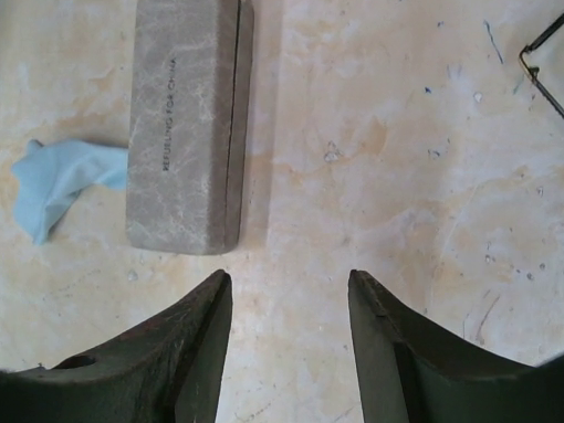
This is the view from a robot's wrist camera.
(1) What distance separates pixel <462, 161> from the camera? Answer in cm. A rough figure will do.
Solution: 22 cm
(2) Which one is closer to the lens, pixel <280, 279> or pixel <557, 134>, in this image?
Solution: pixel <557, 134>
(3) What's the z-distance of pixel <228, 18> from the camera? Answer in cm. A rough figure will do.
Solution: 25 cm
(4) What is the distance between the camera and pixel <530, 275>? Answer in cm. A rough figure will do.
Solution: 21 cm
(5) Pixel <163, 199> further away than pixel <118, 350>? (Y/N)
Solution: Y
